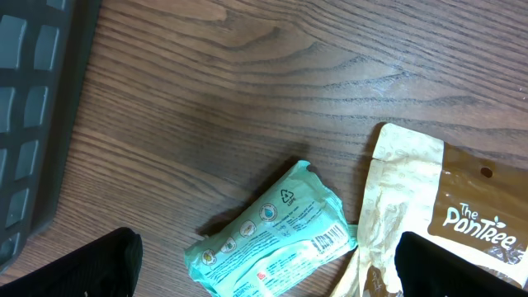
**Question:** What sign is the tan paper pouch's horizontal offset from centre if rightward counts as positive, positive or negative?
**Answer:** positive

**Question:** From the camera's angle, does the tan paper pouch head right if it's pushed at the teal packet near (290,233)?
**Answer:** no

